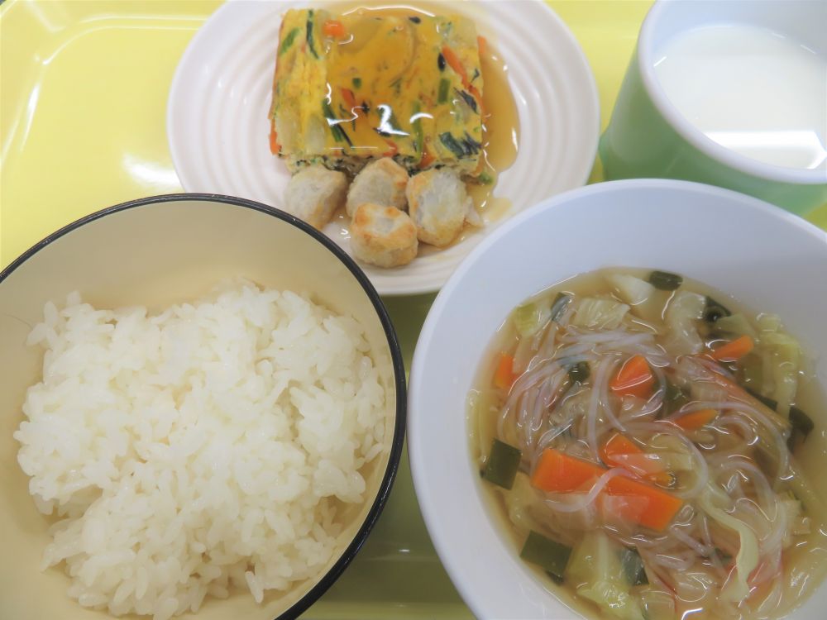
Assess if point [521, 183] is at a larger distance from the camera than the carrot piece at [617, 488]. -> Yes.
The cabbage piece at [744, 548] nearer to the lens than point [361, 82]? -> Yes.
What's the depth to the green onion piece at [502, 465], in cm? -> 20.9 cm.
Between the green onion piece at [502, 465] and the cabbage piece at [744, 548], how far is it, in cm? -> 6.8 cm.
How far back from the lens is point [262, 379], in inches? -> 9.0 in.
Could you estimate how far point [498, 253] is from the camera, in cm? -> 20.3 cm.
